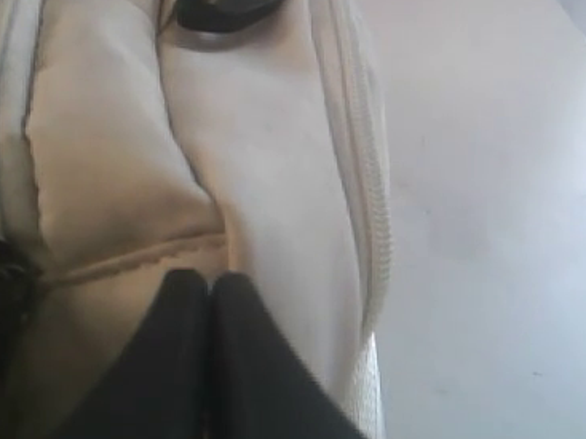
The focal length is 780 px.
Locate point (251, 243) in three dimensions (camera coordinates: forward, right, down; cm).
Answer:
(13.8, -0.7, 0.4)

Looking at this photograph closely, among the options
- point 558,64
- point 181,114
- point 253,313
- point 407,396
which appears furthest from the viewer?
point 558,64

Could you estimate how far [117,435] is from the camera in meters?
0.075

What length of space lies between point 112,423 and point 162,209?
6.3 cm

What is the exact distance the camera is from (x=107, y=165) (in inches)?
5.44

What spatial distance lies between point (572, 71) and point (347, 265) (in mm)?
411

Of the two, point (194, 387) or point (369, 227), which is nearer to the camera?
point (194, 387)

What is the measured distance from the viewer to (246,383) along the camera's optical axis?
88 millimetres

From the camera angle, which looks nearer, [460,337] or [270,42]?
[270,42]

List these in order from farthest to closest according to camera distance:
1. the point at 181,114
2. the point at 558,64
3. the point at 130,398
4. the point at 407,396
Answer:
the point at 558,64 → the point at 407,396 → the point at 181,114 → the point at 130,398

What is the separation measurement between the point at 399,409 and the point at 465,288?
7.5 cm

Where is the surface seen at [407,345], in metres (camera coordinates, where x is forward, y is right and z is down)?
(0.328, 0.045, 0.049)

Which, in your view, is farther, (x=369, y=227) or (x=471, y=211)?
(x=471, y=211)

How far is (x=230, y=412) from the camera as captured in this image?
0.276 ft

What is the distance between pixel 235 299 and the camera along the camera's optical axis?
0.107 m

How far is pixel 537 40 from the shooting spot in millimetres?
549

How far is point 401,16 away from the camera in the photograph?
0.556m

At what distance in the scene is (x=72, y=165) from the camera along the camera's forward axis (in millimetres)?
138

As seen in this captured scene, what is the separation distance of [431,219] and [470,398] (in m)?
0.101

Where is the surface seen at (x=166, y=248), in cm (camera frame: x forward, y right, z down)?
(13.5, -2.2, 0.5)

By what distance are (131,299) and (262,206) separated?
0.030m

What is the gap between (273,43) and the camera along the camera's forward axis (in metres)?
0.196

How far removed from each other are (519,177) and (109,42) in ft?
0.987
